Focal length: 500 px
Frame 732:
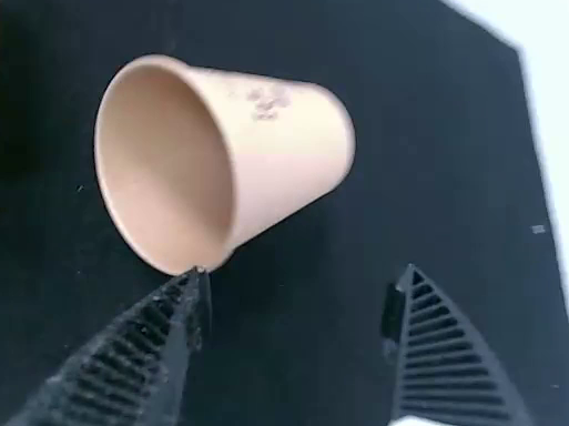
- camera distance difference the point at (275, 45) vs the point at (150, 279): 8 cm.
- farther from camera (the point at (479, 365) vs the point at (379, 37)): The point at (379, 37).
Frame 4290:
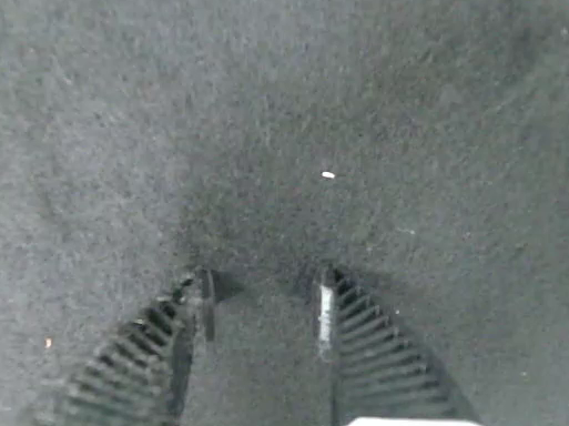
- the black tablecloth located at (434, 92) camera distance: 11 cm.
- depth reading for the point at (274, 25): 10 cm.
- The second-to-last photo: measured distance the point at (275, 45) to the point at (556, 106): 31 cm.
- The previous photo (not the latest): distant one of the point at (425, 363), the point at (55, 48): The point at (55, 48).
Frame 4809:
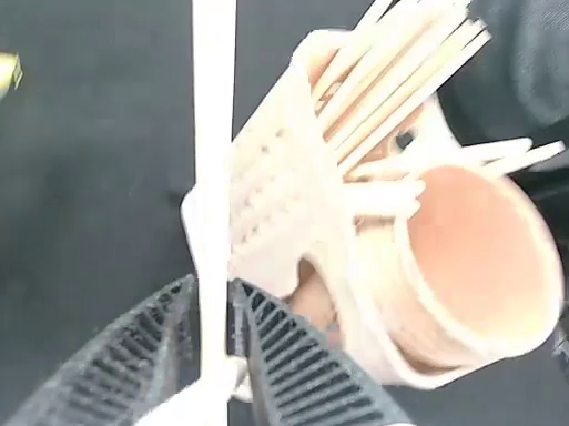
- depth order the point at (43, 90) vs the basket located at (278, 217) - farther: The point at (43, 90).
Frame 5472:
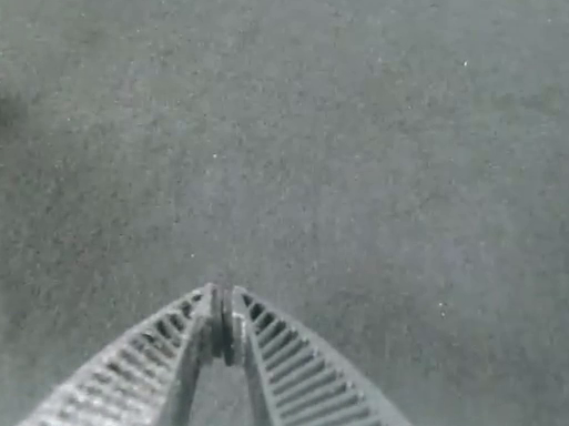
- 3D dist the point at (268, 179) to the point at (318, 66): 6 cm.
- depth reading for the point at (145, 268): 18 cm.
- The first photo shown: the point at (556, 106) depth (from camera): 47 cm.
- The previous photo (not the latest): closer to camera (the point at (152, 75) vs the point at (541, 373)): The point at (152, 75).
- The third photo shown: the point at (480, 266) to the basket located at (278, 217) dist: 10 cm.
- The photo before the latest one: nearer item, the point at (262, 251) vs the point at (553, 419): The point at (262, 251).
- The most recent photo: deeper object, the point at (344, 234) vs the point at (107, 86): The point at (107, 86).
